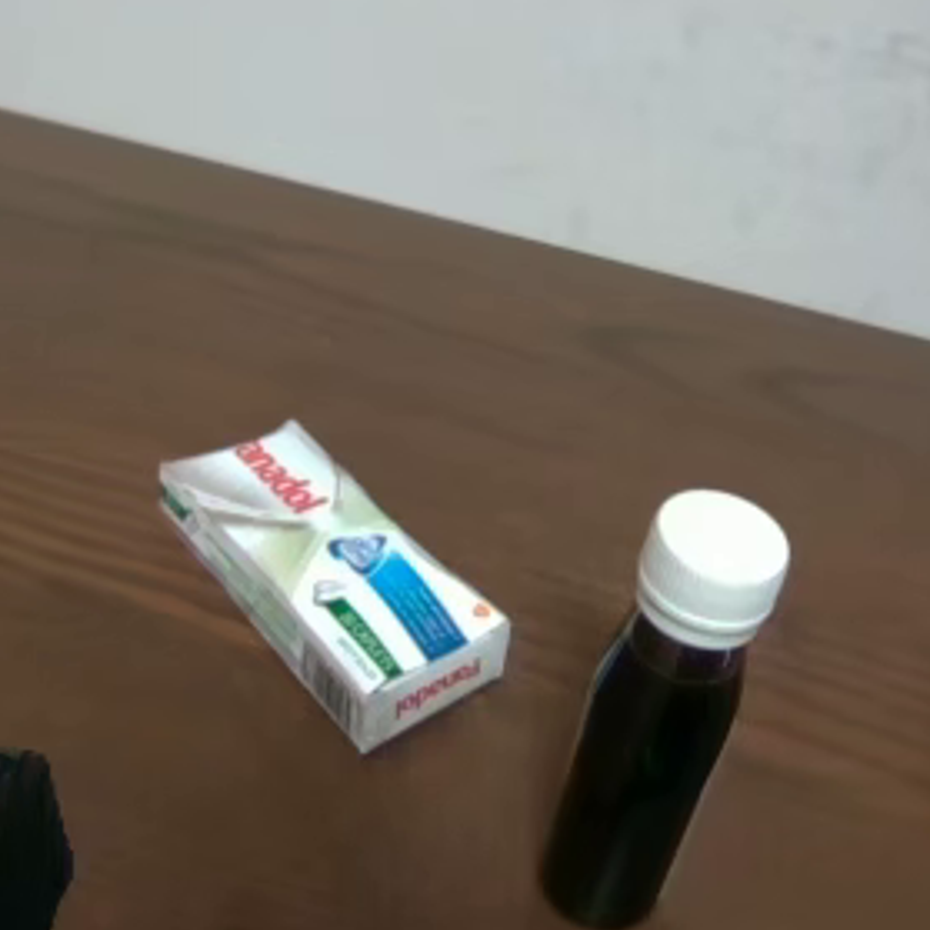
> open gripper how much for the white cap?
0.029 meters
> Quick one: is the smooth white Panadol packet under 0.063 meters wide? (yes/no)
yes
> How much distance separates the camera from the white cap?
0.222 meters
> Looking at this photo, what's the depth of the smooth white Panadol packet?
0.295 meters
